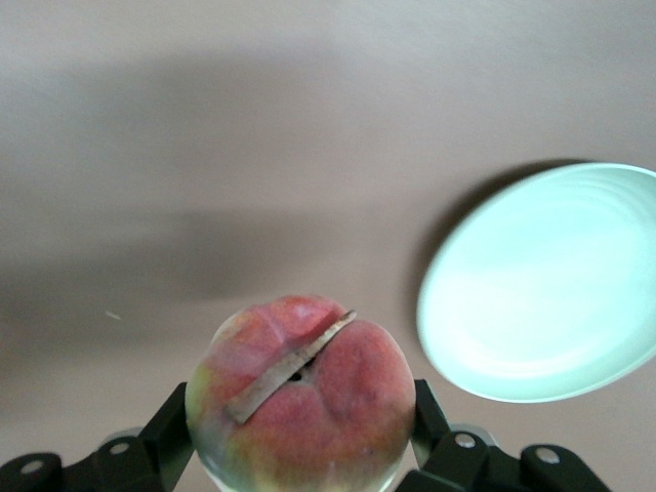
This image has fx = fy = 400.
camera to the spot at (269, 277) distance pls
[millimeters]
The depth is 324 mm.
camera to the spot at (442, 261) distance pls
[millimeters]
The depth is 306 mm.
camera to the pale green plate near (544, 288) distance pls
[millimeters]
The depth is 331 mm.
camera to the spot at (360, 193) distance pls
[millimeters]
The depth is 295 mm.
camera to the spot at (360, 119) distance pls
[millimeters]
The depth is 272 mm.
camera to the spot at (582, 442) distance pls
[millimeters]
The depth is 430 mm.
